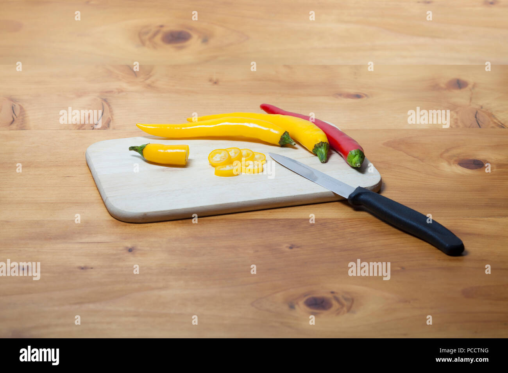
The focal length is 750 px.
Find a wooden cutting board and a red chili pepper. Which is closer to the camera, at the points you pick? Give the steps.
Wooden cutting board: at (206, 189), depth ≈ 67.2 cm
Red chili pepper: at (331, 135), depth ≈ 74.2 cm
Comparison: 67.2 < 74.2
Closer to the camera: wooden cutting board
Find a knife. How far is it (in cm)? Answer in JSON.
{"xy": [381, 207], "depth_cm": 63.6}
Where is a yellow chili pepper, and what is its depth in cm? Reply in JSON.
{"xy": [223, 129], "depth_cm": 76.2}
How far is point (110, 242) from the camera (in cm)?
63.0
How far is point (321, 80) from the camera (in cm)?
95.9
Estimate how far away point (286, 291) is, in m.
0.587
